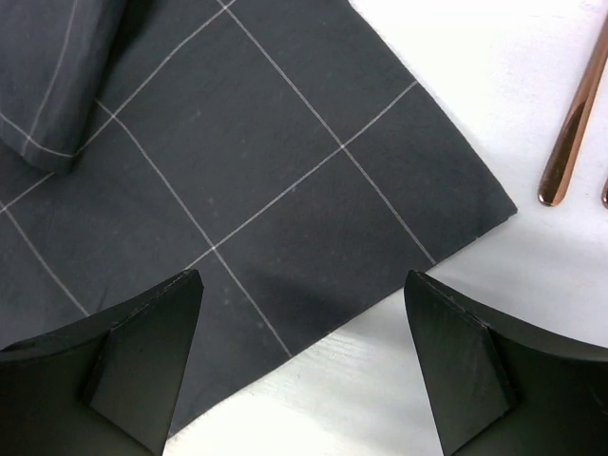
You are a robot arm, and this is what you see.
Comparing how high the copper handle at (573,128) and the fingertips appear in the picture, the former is higher.
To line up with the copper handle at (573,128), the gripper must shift right.
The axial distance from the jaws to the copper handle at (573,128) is 6 cm.
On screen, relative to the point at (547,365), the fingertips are higher.
